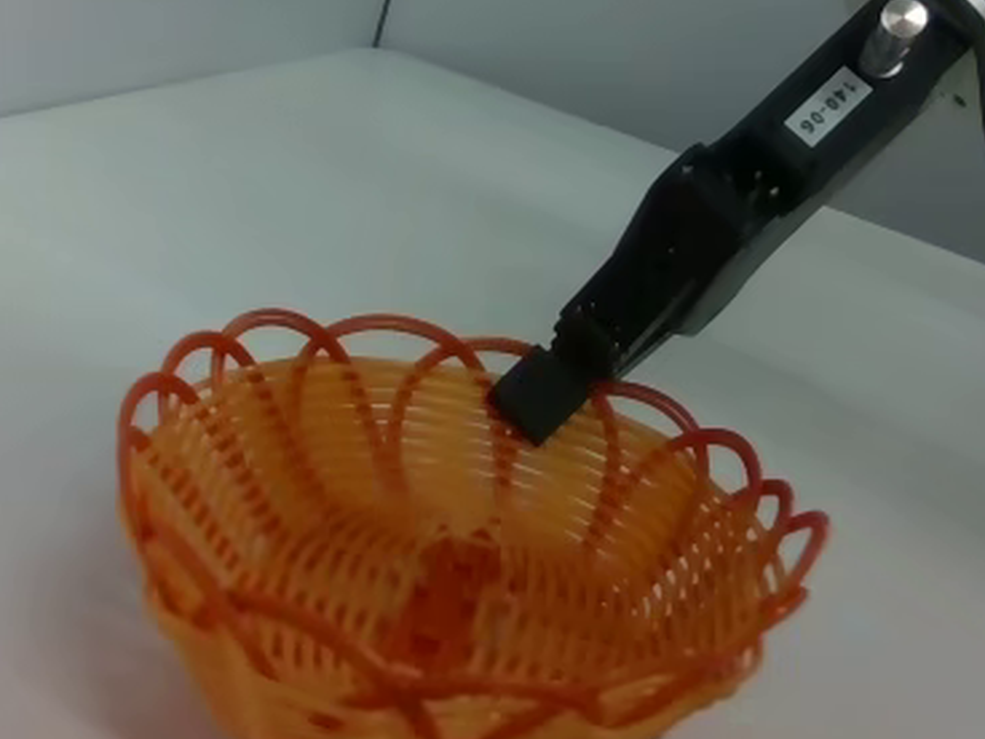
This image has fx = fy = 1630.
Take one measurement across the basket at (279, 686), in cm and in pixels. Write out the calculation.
True size: about 12.1 cm
Edge pixels: (117, 466), (729, 694)
Size in pixels = sqrt((729 - 117)^2 + (694 - 466)^2) = 653 px
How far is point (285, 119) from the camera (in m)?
0.731
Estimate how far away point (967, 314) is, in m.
0.704
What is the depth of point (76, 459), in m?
0.405
